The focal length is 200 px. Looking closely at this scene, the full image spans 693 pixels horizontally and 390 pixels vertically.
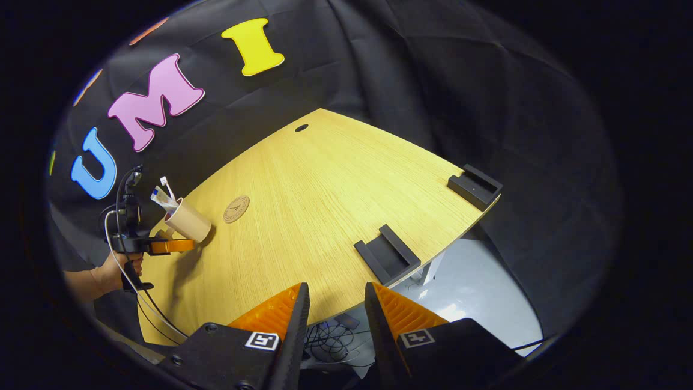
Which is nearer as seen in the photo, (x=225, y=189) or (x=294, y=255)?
(x=294, y=255)

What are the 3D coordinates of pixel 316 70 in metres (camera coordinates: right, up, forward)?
(-0.101, 0.546, 0.589)

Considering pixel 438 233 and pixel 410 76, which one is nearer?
pixel 438 233

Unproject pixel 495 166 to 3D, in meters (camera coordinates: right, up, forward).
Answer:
(0.456, 0.104, 0.453)

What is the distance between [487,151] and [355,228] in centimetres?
50.0

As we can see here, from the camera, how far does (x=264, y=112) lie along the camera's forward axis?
0.62 m

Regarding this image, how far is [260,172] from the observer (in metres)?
0.50

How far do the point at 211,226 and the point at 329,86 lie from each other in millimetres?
706

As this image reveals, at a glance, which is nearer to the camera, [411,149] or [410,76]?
[411,149]

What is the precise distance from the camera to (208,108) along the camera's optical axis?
0.47m

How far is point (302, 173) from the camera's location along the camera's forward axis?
0.41 meters

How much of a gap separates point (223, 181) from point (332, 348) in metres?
0.99

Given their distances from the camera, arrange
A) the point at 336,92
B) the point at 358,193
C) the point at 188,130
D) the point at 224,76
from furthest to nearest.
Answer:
the point at 336,92 → the point at 188,130 → the point at 224,76 → the point at 358,193

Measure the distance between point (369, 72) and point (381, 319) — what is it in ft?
2.54

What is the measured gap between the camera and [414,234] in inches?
9.09

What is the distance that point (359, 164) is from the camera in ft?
1.21

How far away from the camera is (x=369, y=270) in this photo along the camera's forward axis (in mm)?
214

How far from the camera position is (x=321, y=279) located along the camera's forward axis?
0.23 meters

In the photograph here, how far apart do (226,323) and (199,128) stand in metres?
0.68

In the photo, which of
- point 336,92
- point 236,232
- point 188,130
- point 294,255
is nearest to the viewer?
point 294,255

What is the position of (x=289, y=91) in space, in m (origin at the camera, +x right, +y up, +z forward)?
(-0.204, 0.445, 0.608)

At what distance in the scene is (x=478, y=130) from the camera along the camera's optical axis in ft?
1.45

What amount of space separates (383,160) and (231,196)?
1.348ft
